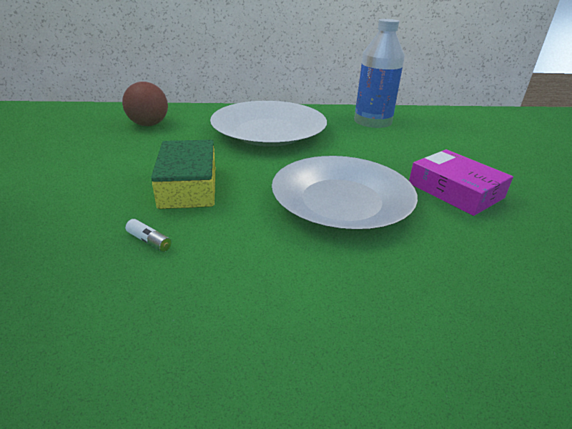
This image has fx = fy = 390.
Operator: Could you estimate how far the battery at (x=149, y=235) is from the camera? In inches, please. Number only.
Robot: 14.2
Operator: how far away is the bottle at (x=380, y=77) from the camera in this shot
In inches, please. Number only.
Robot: 23.6
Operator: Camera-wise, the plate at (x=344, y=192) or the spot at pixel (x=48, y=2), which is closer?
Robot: plate at (x=344, y=192)
